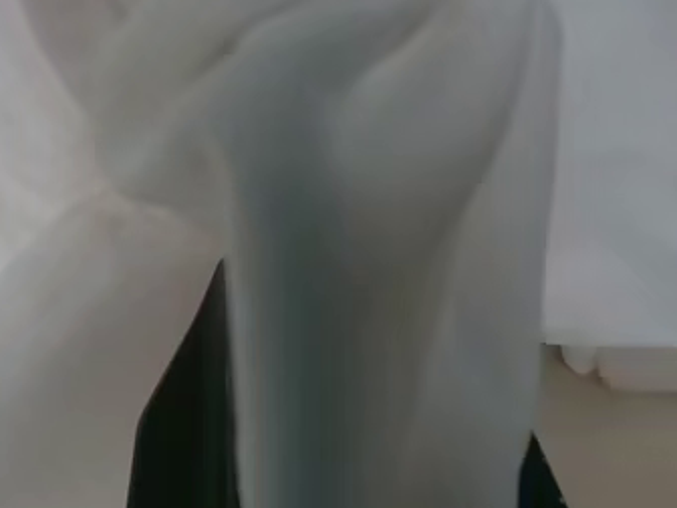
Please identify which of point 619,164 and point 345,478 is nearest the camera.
Point 345,478.

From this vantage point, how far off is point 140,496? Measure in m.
0.072 m.

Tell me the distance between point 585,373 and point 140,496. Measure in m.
0.145 m.

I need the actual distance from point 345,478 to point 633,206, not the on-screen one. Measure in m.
0.124 m.

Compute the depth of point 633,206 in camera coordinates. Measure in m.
0.179 m.

